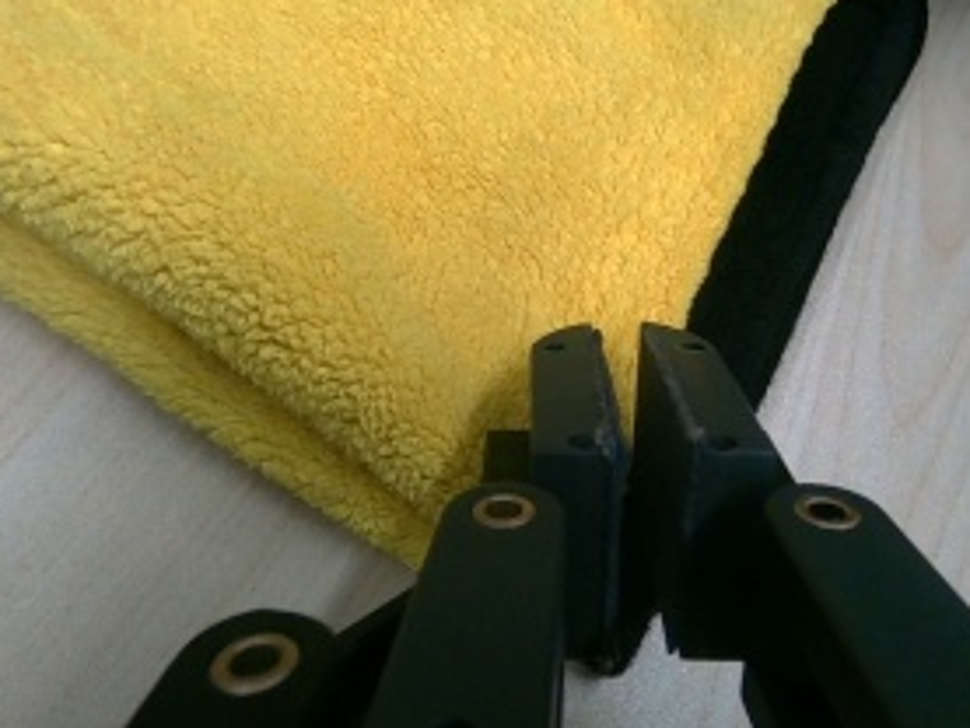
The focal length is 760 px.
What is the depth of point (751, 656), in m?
0.075
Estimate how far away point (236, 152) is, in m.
0.097
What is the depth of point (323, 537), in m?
0.100
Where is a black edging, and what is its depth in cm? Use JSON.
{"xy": [863, 54], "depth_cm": 16.8}
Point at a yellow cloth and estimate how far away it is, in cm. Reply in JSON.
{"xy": [320, 152], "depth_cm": 10.5}
